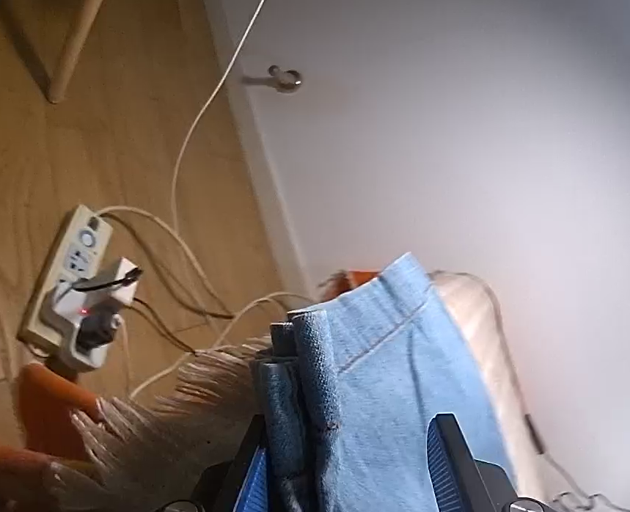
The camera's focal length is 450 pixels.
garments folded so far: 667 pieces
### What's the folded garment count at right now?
It's at 667 pieces folded so far.

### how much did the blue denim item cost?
Can't tell the price of the denim from a photo.

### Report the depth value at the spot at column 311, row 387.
around 11.0 cm

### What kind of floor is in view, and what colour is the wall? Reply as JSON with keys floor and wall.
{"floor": "wood-look", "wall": "white"}

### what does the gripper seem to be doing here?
It seems to be handling a folded piece of light blue denim, maybe picking it up or setting it down.

